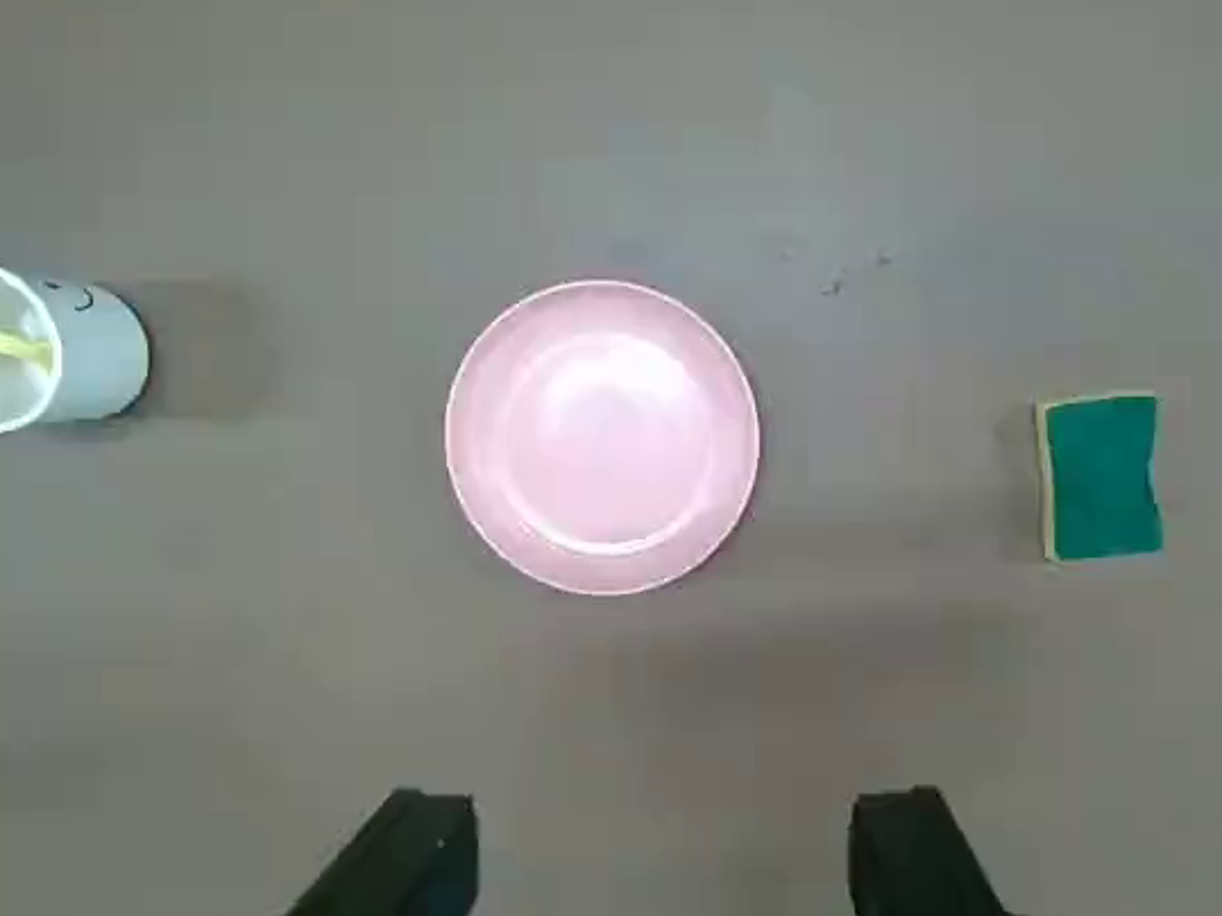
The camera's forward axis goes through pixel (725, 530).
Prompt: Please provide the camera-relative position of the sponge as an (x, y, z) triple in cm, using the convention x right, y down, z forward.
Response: (23.6, -1.7, 55.3)

